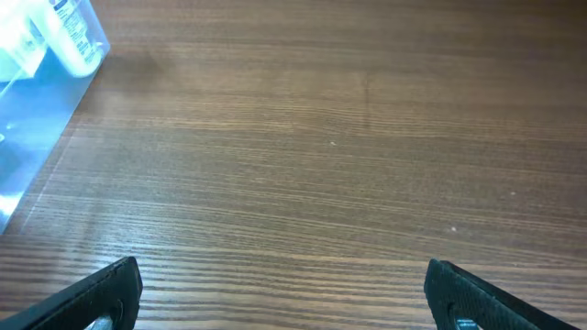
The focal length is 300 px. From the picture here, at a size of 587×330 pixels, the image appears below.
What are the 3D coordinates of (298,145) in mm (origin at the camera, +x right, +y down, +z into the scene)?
(7, -17, 275)

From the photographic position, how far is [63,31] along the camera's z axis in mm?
256

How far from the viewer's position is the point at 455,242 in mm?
216

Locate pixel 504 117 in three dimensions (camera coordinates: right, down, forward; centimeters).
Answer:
(21.3, -4.6, 29.4)

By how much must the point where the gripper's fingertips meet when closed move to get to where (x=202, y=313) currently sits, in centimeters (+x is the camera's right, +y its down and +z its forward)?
(-5.6, 6.1, 9.4)

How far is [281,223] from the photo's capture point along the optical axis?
22.7 cm

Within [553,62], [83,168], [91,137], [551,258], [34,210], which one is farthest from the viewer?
[553,62]

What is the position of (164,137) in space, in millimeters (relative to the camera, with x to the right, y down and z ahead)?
(-120, -26, 283)

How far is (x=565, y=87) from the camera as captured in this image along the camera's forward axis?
32.1cm

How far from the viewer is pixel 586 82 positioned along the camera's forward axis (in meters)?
0.327

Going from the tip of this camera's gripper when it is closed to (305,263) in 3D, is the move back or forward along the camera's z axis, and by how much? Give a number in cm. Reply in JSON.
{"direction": "forward", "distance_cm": 11.4}

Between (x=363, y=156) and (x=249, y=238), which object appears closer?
(x=249, y=238)

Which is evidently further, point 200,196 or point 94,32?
point 94,32

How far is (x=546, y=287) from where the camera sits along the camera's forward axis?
196mm

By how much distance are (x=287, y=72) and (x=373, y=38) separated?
0.132 m

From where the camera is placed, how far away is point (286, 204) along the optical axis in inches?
9.33

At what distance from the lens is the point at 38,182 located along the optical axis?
0.251 meters

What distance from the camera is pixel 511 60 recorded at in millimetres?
352

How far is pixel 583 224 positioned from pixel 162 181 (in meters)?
0.333

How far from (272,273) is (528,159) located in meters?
0.244

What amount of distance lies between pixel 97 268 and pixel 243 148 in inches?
5.66

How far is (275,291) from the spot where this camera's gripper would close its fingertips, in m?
0.114

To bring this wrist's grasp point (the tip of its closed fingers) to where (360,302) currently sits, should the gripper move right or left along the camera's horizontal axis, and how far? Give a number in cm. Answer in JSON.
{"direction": "right", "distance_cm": 4.6}

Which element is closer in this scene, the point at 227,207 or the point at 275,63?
the point at 227,207

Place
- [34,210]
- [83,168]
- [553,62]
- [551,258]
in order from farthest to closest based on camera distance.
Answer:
1. [553,62]
2. [83,168]
3. [34,210]
4. [551,258]

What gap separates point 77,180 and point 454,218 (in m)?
0.312

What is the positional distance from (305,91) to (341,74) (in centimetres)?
5.0
